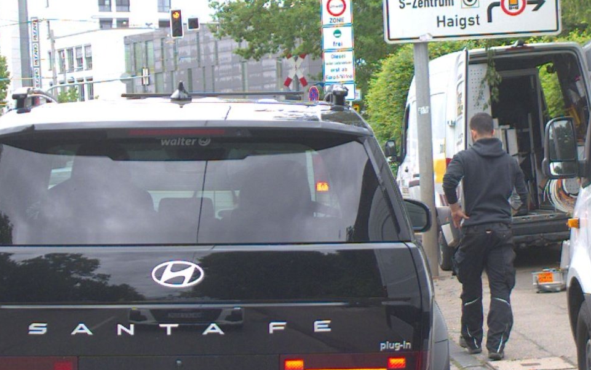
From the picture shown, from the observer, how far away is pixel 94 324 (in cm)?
662

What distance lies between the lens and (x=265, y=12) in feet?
213

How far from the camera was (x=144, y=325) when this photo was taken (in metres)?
6.82

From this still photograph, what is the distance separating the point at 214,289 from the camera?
652 centimetres

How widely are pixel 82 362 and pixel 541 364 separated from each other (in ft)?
27.2

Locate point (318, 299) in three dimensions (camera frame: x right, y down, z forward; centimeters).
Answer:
(7, 36, 673)

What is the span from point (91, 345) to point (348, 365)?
82 centimetres

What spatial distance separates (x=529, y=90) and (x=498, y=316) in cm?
1205

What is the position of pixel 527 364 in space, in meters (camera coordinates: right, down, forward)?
(1.64, 1.26, 14.91)

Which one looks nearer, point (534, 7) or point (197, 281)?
point (197, 281)

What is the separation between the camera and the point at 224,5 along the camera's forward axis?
65889 mm

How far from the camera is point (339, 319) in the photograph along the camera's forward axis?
6.74 m

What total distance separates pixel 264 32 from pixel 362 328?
59674mm

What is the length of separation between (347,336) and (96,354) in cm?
81

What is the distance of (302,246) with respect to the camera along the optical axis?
6812 mm

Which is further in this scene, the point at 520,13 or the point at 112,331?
the point at 520,13

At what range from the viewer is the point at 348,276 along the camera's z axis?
6690mm

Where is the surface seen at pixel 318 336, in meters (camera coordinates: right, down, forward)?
(0.07, 0.47, 6.67)

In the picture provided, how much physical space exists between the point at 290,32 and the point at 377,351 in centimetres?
6028

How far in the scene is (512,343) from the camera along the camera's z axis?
1493 cm
